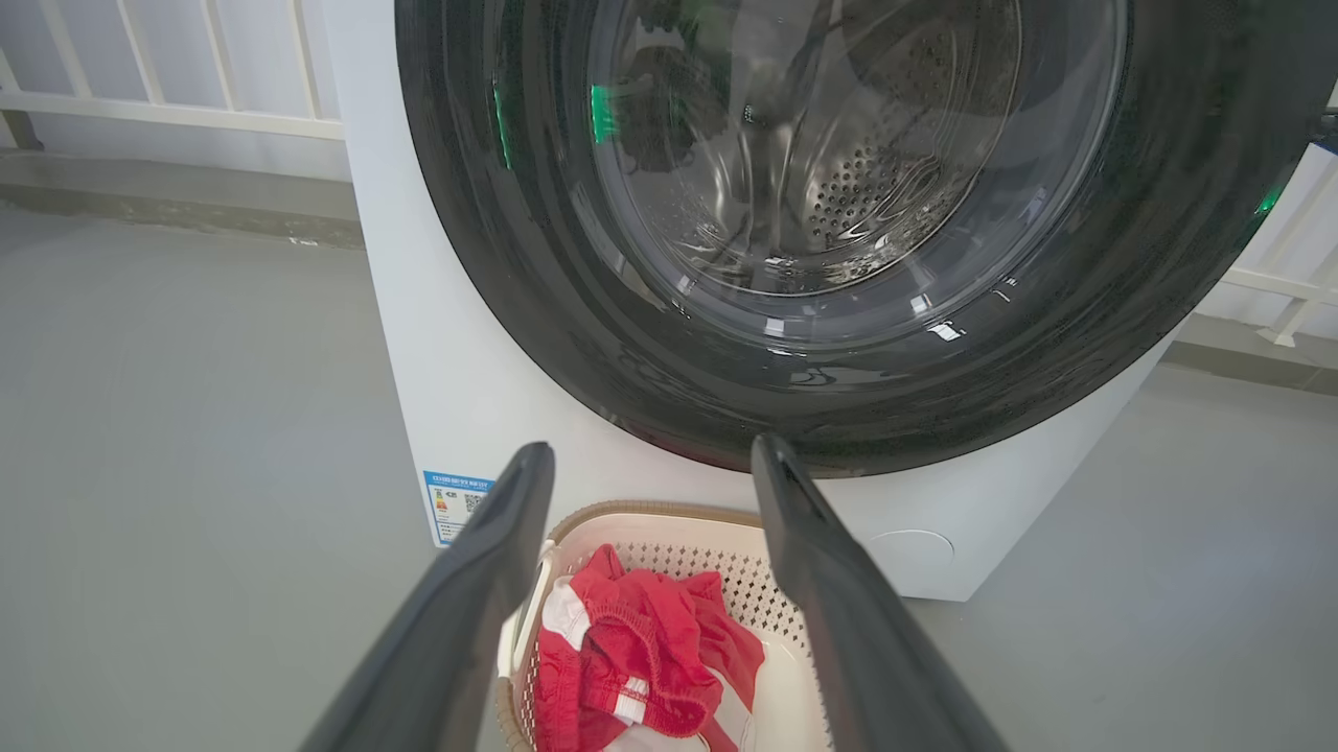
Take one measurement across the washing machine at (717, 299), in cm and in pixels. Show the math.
Real size ≈ 51.9 cm
Edges: (377, 299), (1199, 299)
Size in pixels = 1199 - 377 = 822 px
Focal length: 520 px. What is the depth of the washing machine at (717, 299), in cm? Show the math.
Distance from the camera = focal length × real size / size in pixels = 520 × 51.9 / 822 = 32.8 cm
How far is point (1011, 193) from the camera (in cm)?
32.6
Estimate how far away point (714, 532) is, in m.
0.473
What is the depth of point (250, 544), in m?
0.517
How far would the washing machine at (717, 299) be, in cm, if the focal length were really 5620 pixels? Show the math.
Distance from the camera = focal length × real size / size in pixels = 5620 × 51.9 / 822 = 354.8 cm
